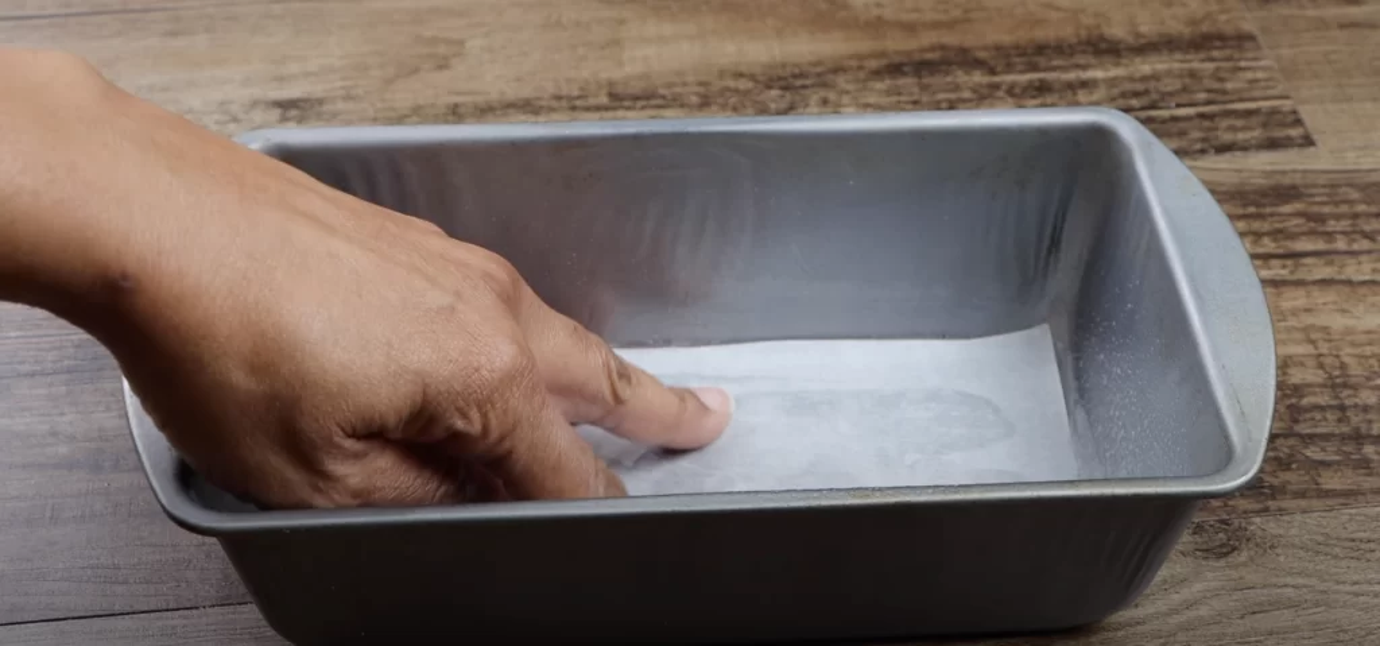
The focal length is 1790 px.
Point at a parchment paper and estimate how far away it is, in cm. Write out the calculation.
Position in the image: (861, 417)
Endpoints: (580, 429), (1065, 409)
Apparent span = √((1065 − 580)² + (429 − 409)²) = 485 px
True span ≈ 12.3 cm
Distance = focal length × true span / apparent span = 1790 × 12.3 / 485 = 45.4 cm
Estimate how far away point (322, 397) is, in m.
0.341
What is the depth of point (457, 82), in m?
0.516
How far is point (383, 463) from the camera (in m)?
0.361
